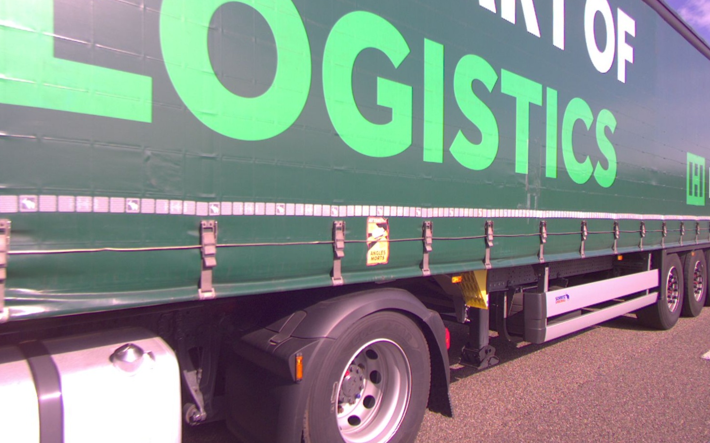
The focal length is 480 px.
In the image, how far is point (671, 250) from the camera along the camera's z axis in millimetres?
6181

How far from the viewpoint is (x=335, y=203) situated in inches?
93.7

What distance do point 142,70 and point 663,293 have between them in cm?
664

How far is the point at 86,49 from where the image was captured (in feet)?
5.16

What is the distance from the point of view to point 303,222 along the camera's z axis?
7.32 feet

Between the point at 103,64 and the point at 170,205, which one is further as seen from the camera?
the point at 170,205

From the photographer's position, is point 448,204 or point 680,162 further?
point 680,162

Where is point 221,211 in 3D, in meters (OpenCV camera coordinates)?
(-0.55, -0.04, 1.93)

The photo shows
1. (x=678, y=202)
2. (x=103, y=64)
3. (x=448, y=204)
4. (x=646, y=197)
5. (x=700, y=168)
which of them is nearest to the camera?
(x=103, y=64)

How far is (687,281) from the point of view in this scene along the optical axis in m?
7.07

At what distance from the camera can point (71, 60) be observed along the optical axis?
60.4 inches

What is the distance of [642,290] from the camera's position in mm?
6348

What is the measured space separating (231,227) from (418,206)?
113 cm

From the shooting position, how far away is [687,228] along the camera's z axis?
258 inches

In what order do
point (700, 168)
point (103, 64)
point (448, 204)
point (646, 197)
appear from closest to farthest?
point (103, 64), point (448, 204), point (646, 197), point (700, 168)

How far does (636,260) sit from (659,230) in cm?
61

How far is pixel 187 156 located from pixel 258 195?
0.34m

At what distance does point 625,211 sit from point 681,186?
1.90 metres

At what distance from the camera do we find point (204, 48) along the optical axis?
1877 millimetres

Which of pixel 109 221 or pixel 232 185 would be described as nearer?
pixel 109 221

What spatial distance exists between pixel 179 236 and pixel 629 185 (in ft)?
15.7

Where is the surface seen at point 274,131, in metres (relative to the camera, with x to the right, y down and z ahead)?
(-0.35, -0.37, 2.03)

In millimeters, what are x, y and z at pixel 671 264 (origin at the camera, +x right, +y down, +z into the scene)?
(4010, 516, 6363)
